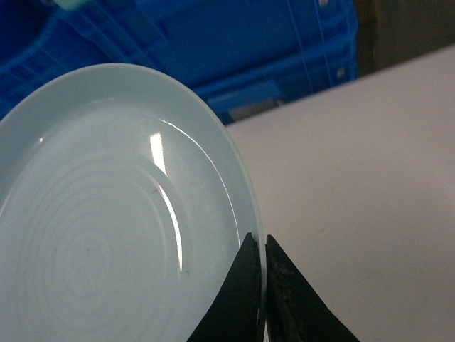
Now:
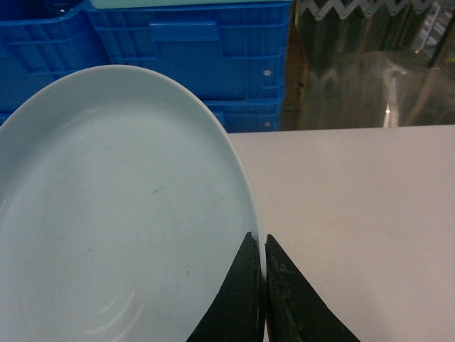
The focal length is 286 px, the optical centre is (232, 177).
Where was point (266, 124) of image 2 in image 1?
[339, 72]
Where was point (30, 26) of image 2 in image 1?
[14, 66]
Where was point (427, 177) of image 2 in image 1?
out of view
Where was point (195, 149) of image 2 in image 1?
moved
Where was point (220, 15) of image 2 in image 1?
out of view
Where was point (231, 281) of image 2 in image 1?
on the gripper
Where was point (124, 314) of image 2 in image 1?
moved
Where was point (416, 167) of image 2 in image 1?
out of view
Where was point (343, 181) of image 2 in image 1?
out of view
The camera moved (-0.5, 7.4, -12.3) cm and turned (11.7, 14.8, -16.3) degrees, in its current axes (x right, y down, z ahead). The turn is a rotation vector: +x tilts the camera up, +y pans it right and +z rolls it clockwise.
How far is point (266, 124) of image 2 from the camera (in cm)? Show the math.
Same point in image 1: (339, 72)
Lens distortion: small
Corrected for the turn = (339, 72) rotated by (-11.7, -14.8, 16.3) degrees = (273, 159)
Disparity in y = 159 - 124 = 35 px
Pixels from centre = 159 - 177 = -18 px
Depth = (focal length * move down - pixels from centre * move ahead) / disparity = (286 * 7.4 - (-18) * (-12.3)) / 35 = (2116.4 - 221.4) / 35 = 1895 / 35 = 54.1 cm
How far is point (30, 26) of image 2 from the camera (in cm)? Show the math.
Same point in image 1: (14, 66)
Lens distortion: small
Corrected for the turn = (14, 66) rotated by (-11.7, -14.8, 16.3) degrees = (-61, 34)
Disparity in x = -61 - 30 = -91 px
Pixels from centre = -61 - 232 = -293 px
Depth = (focal length * move right - pixels from centre * move ahead) / disparity = (286 * (-0.5) - (-293) * (-12.3)) / (-91) = (-143 - 3603.9) / (-91) = -3746.9 / (-91) = 41.2 cm
